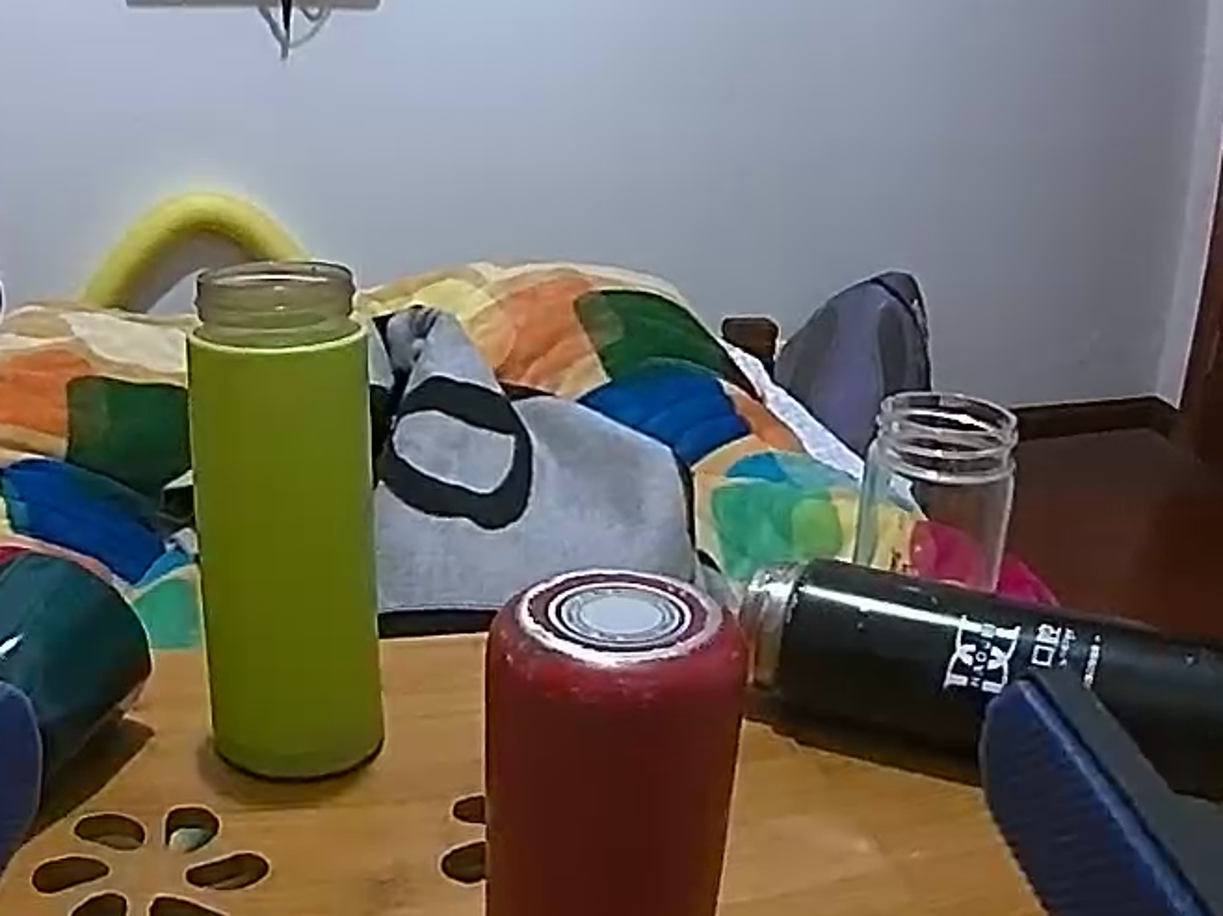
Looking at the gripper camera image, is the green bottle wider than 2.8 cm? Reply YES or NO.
YES
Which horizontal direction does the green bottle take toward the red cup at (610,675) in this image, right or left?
right
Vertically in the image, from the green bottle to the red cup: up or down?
down
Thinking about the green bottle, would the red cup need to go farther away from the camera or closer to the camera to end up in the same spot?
farther
